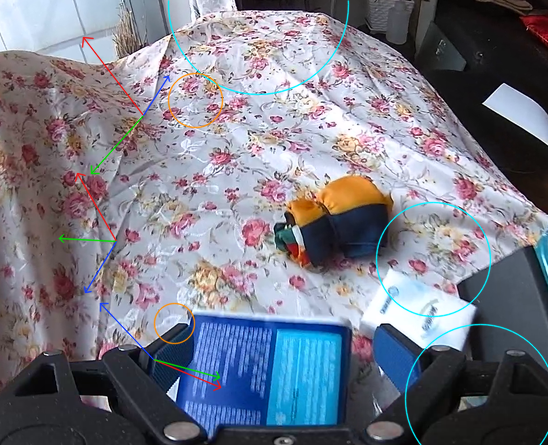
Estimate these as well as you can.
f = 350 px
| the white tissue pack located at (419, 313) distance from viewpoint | 201 millimetres |
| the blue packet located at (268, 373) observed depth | 164 millimetres |
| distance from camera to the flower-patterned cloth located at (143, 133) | 363 millimetres |
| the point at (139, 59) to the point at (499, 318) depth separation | 253 millimetres |
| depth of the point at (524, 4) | 735 millimetres |
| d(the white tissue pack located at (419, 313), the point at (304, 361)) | 86 millimetres |
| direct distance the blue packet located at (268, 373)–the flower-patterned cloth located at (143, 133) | 304 millimetres |
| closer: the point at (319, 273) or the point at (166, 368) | the point at (166, 368) |
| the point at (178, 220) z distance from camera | 295 millimetres |
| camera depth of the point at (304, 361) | 167 millimetres |
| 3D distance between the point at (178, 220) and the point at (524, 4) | 1237 millimetres |
